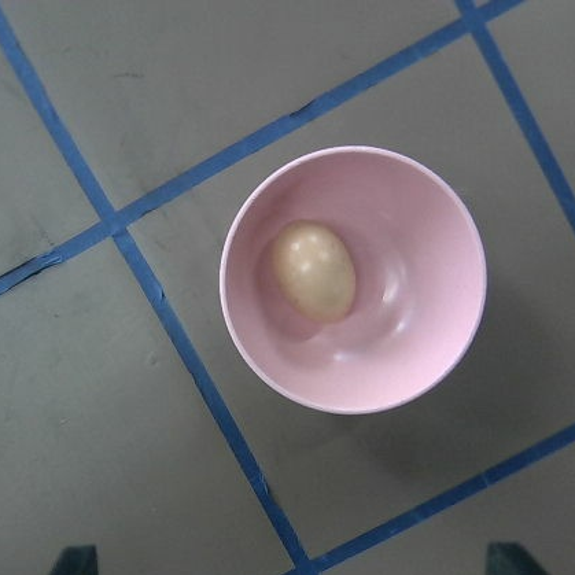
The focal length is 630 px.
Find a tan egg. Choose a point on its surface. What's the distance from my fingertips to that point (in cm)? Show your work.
Where the fingertips would meet: pixel (287, 559), depth ≈ 16.0 cm
Tan egg: pixel (312, 261), depth ≈ 33.9 cm
Forward = object depth − fingertip depth = 33.9 − 16.0 = 17.9 cm
Right of the fingertips ≈ 2.6 cm
Down from the fingertips ≈ -9.4 cm
Straight-line distance = √(forward² + right² + down²) = √(17.9² + 2.6² + (-9.4)²) = 20.4 cm
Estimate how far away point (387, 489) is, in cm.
38.5
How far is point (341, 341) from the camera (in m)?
0.372
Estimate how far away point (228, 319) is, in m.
0.323
